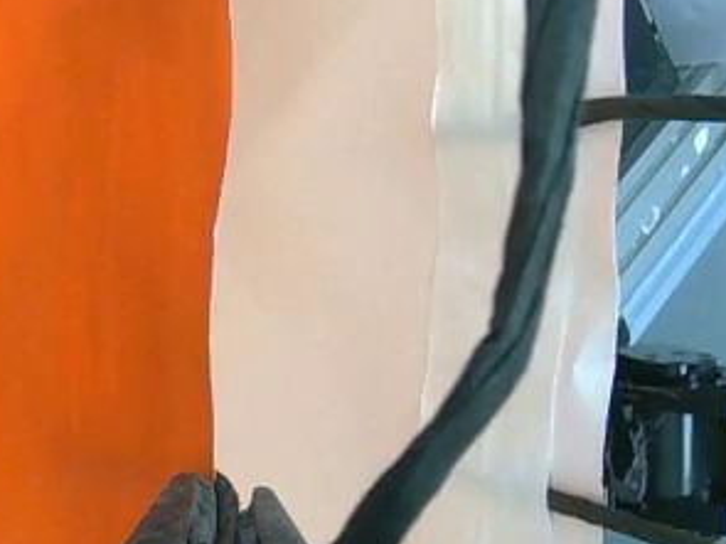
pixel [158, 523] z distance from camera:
115 mm
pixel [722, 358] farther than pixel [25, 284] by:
588 mm
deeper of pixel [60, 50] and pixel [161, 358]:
pixel [60, 50]
